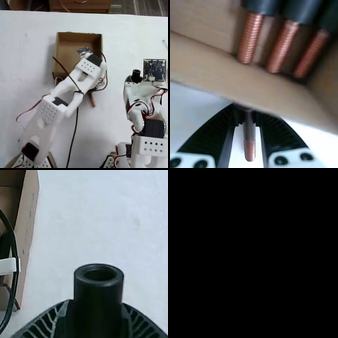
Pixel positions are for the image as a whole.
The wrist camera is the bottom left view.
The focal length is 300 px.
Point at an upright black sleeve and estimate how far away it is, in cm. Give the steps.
Pixel: (98, 294)
Endpoints: (73, 312), (122, 315)
Span in pixels = √((122 - 73)² + (315 - 312)²) = 49 px
Real span ≈ 2.2 cm
Distance from the camera = focal length · real span / span in pixels = 300 · 2.2 / 49 = 13.5 cm
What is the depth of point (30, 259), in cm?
30.5
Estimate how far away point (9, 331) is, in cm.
26.6
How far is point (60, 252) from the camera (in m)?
0.310
